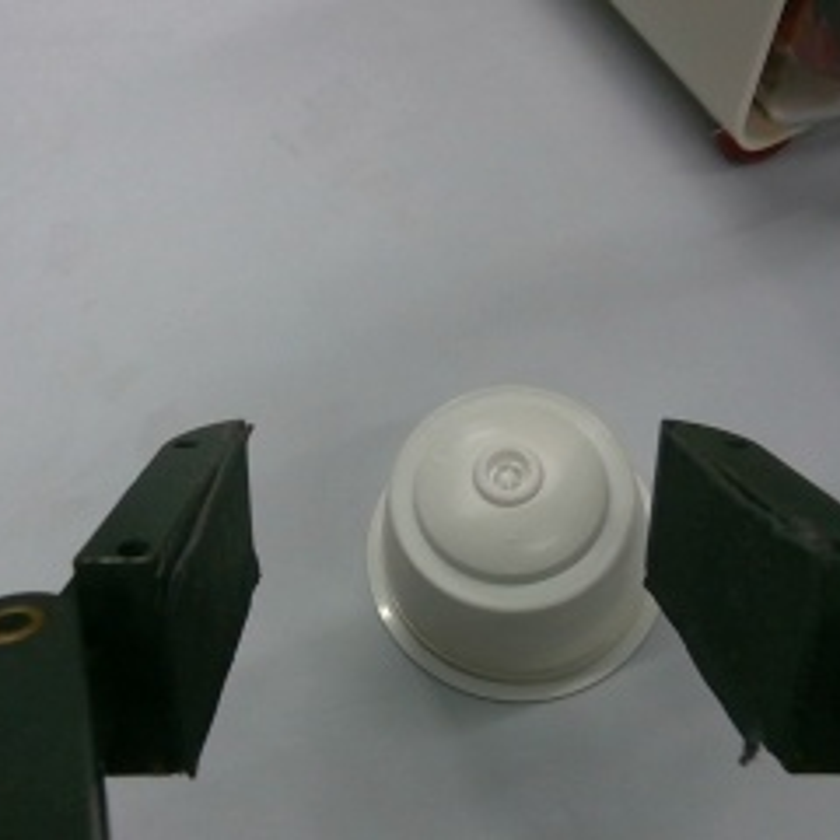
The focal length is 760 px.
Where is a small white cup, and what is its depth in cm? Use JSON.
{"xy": [519, 610], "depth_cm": 10.8}
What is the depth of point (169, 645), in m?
0.070
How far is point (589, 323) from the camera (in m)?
0.161
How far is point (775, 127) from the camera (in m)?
0.152
